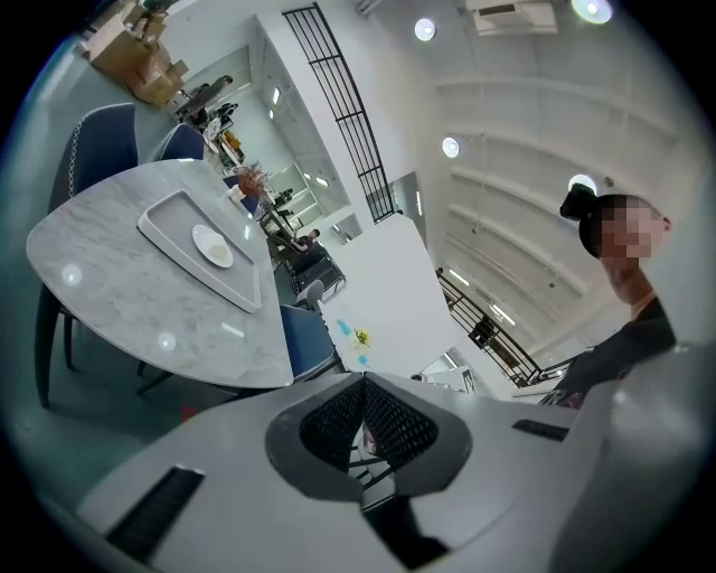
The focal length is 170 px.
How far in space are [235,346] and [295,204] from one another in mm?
5898

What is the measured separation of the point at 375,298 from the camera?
3.195 meters

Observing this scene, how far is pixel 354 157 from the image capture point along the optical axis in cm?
347.1

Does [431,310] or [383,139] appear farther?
[383,139]

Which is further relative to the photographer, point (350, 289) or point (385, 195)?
point (385, 195)

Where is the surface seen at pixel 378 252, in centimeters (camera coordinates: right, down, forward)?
(39.4, -81.3, 371.8)

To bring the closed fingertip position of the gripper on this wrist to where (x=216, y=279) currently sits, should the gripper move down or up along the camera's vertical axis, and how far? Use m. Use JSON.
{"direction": "up", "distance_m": 0.076}

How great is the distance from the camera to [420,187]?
463.2 cm

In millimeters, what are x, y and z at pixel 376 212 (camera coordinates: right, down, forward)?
(457, -2285, 4768)

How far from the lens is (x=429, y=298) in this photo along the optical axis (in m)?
3.008

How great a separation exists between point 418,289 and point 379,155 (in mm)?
3545

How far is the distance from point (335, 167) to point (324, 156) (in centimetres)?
38.6

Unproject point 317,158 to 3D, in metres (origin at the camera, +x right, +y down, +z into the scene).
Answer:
(-1.121, -3.333, 3.621)

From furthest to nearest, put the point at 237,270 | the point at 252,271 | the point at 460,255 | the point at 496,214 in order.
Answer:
the point at 460,255 → the point at 496,214 → the point at 252,271 → the point at 237,270

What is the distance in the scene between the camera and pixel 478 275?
5.628 meters

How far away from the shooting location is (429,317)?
284.6 cm

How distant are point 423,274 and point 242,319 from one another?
10.799 feet

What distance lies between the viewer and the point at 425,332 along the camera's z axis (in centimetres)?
272.7

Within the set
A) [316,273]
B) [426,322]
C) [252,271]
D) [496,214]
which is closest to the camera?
[252,271]

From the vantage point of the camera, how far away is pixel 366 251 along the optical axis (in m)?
3.791

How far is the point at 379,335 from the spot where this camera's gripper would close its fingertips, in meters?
2.831

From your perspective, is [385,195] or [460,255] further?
[460,255]

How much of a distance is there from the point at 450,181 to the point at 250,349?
21.123 ft

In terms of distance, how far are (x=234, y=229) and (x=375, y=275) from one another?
2944mm

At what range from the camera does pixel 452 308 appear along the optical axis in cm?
462.8

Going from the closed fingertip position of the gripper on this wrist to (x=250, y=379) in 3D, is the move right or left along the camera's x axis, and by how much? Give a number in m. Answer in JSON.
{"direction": "left", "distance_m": 0.238}

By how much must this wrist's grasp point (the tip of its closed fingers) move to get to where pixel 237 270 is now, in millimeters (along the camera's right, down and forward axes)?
(-404, -113, 362)
